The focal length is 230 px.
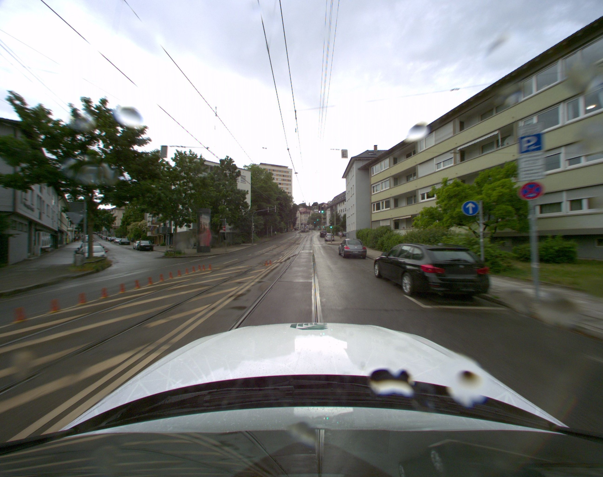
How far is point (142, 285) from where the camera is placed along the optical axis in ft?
26.2

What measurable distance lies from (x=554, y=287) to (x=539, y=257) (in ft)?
23.9

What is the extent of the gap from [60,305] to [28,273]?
31.3 feet

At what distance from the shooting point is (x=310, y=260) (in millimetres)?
14921

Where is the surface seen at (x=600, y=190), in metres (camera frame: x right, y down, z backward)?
(16.46, -2.56, -12.59)

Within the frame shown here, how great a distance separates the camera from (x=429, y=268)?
549 cm

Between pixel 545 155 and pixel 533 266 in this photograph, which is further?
pixel 533 266

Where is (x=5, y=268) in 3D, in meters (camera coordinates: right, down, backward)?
(-18.56, 1.89, -13.93)

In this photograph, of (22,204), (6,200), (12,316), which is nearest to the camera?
(12,316)

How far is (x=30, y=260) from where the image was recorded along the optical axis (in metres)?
19.3

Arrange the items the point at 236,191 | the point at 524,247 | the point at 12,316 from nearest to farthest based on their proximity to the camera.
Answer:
the point at 12,316 < the point at 524,247 < the point at 236,191

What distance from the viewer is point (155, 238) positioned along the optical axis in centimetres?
6582

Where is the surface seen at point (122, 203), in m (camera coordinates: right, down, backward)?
(-14.81, -2.65, -18.27)

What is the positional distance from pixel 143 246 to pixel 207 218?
59.3 feet

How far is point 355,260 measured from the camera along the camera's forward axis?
50.0ft

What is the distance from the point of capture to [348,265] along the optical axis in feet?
40.4

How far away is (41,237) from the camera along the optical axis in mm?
27836

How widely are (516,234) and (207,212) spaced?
90.6ft

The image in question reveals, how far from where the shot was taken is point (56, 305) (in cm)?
520

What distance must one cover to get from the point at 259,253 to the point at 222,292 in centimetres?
1504

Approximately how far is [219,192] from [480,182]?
3076cm

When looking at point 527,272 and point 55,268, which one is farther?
point 55,268

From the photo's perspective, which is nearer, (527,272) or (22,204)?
(527,272)
